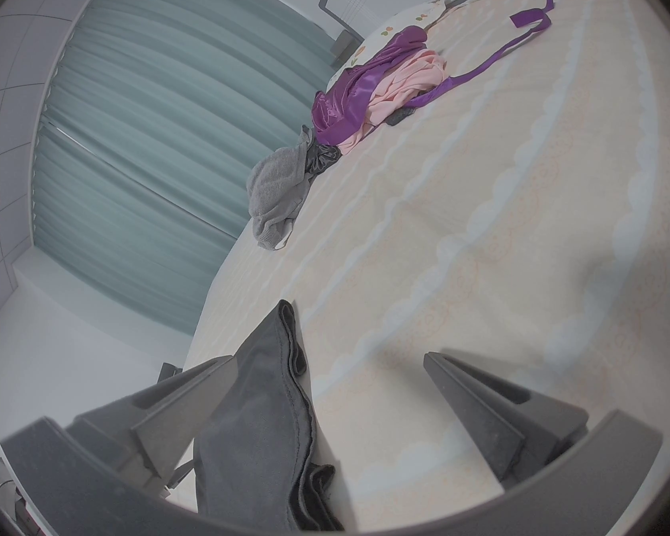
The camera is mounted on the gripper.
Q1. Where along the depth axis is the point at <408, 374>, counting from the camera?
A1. 10.4 centimetres

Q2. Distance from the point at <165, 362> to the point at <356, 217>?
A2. 275.3 centimetres

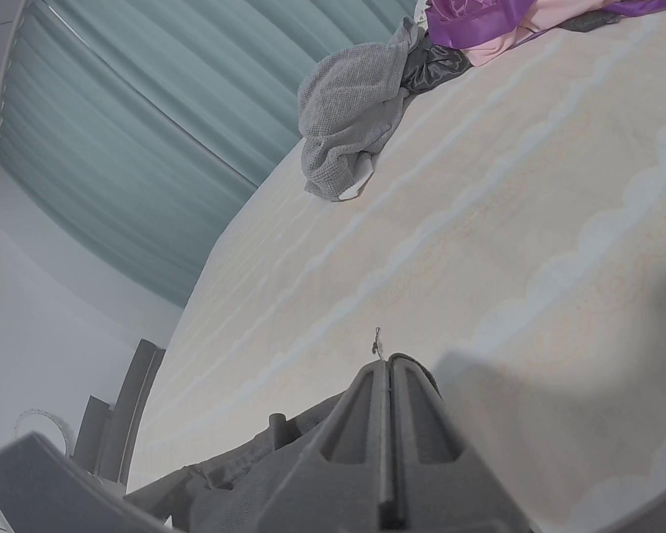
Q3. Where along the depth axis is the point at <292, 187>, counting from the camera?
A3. 55.1 centimetres

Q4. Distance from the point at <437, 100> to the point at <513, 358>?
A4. 27.6 centimetres

